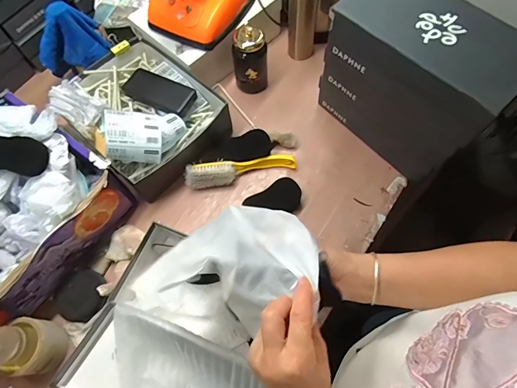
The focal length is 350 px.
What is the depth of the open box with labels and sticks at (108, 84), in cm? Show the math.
Edges: (81, 74), (183, 171)
Real span across the view ≈ 30.3 cm
Apparent span = √((183 - 81)² + (171 - 74)²) = 141 px
Distance from the camera = focal length × real span / apparent span = 350 × 30.3 / 141 = 75.2 cm
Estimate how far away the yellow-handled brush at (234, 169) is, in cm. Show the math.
Edges: (184, 178), (296, 164)
Real span across the view ≈ 24.1 cm
Apparent span = √((296 - 184)² + (178 - 164)²) = 113 px
Distance from the camera = focal length × real span / apparent span = 350 × 24.1 / 113 = 74.6 cm
